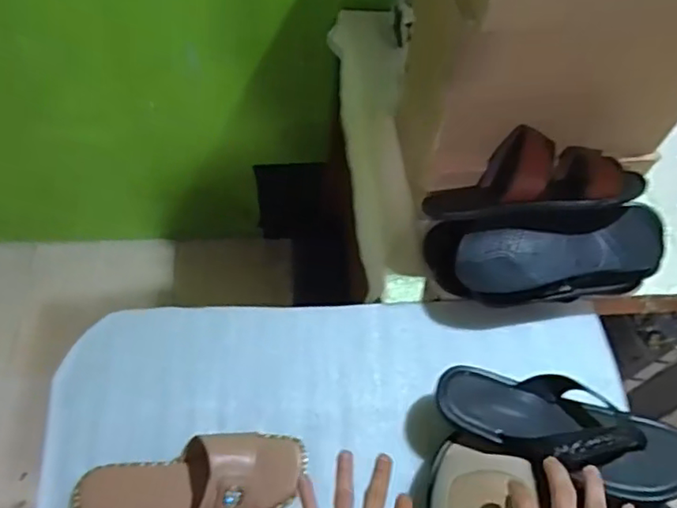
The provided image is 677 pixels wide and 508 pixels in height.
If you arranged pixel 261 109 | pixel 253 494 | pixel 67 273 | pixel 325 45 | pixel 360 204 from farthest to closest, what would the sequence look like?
pixel 67 273
pixel 261 109
pixel 325 45
pixel 360 204
pixel 253 494

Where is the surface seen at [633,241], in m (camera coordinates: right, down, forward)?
(0.378, -0.016, 0.795)

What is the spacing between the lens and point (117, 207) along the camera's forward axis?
6.733ft

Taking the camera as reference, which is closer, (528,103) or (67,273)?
(528,103)

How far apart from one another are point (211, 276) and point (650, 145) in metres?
1.248

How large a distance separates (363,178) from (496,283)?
28.9 cm

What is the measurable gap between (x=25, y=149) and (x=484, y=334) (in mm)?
1644

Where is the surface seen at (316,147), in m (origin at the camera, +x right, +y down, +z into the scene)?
(-0.054, -0.250, 1.410)

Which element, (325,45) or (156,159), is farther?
(156,159)

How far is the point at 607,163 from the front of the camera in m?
0.755

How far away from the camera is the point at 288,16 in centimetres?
116.4

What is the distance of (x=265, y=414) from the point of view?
27.69 inches

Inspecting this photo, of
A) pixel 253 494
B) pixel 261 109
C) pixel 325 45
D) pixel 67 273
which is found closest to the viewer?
pixel 253 494

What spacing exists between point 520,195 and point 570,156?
0.392ft

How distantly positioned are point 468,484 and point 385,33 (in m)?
0.803

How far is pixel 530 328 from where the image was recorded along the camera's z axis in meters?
0.813

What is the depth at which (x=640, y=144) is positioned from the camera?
828 millimetres

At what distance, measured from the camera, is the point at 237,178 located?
1565 millimetres

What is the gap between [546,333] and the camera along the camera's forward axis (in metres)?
0.809

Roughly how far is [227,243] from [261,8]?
2.501ft

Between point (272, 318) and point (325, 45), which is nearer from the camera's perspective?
point (272, 318)

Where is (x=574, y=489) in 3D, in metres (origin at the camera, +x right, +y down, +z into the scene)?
(0.193, 0.193, 0.498)

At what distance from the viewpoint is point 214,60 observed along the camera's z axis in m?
1.274
